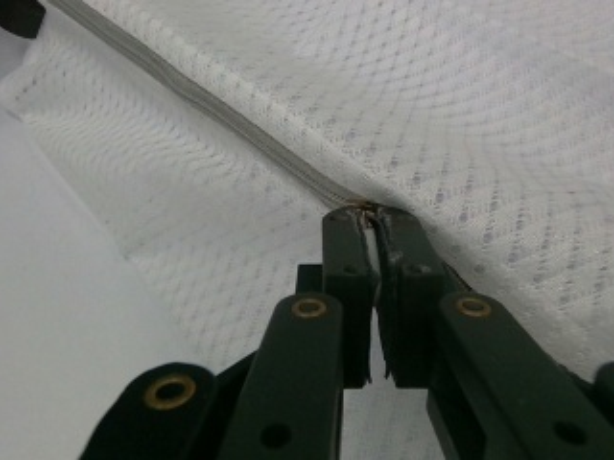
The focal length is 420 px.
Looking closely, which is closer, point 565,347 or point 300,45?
point 565,347

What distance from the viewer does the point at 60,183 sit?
207 mm

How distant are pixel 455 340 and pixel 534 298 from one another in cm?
3.9

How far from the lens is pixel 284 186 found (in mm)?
142

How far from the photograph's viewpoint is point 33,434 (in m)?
0.162

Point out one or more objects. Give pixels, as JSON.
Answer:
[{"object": "slider", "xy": [359, 206]}]

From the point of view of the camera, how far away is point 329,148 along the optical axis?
11.2 cm

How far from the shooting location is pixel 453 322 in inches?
2.56

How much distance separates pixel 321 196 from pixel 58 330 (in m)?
0.125

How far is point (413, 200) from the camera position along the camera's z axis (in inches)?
3.89

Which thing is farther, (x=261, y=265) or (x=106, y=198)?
(x=106, y=198)

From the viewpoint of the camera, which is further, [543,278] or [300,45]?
[300,45]

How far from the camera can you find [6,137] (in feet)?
0.764

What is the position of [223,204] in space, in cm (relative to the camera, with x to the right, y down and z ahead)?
(-3.0, -1.0, 15.8)

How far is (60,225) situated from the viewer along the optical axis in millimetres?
197

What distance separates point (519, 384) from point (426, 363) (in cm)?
2.6

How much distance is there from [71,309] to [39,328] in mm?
16

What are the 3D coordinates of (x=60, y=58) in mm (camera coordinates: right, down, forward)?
(-118, -83, 211)
